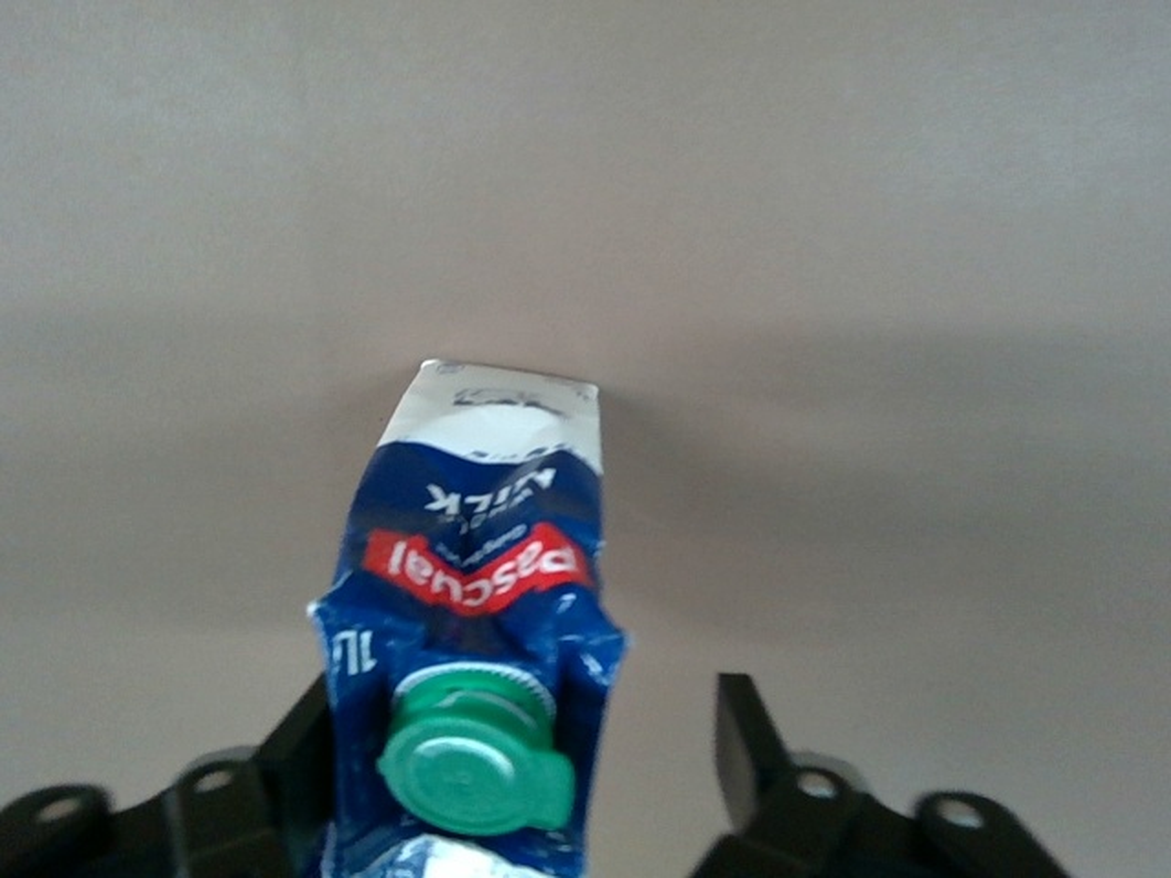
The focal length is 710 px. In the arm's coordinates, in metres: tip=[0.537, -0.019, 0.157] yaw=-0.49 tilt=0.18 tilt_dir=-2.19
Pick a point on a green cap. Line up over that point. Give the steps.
Green cap: at (469, 760)
Going straight down, the gripper lands at: (544, 699)
Error right in the picture ≈ -0.009 m
Error up in the picture ≈ 0.018 m, after correcting for the viewing angle (in raw pixels, the point is below the landing spot)
Picture right, in the arm's axes = (cos(yaw), sin(yaw)) = (cos(-0.49), sin(-0.49)) = (0.882, -0.471)
Picture up, in the arm's axes = (-sin(yaw), cos(yaw)) = (0.471, 0.882)
Move = error right * picture right + error up * picture up = -0.009 * (0.882, -0.471) + 0.018 * (0.471, 0.882) = (0.001, 0.020) m
Goal = tip + move = (0.537, -0.019) + (0.001, 0.020) = (0.538, 0.001) m
Length of the move = sqrt(0.001^2 + 0.020^2) = 0.02002 m
Lined up to begin with (within 0.02 m)? 0.02002 >= 0.02, so no
